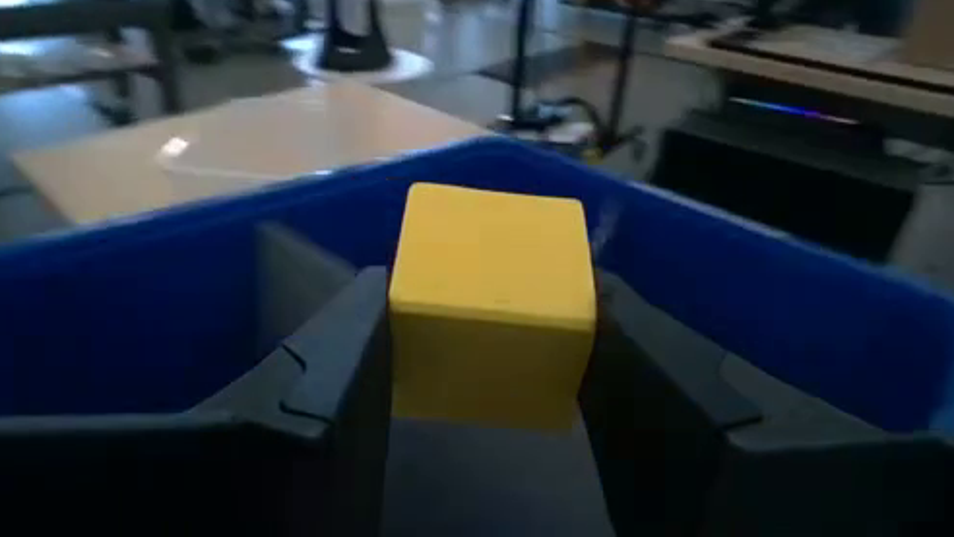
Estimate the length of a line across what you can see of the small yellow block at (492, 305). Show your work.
True size ≈ 4.0 cm
Edge pixels: (479, 422), (505, 195)
Apparent size = sqrt((505 - 479)^2 + (422 - 195)^2) = 228 px
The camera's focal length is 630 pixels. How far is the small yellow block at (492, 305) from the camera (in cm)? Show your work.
Depth = focal length * true size / apparent size = 630 * 4.0 / 228 = 11.1 cm
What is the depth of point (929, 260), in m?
1.996
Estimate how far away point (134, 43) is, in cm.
257.4
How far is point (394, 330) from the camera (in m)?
0.097
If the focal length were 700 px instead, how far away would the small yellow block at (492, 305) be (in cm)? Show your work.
Depth = focal length * true size / apparent size = 700 * 4.0 / 228 = 12.3 cm
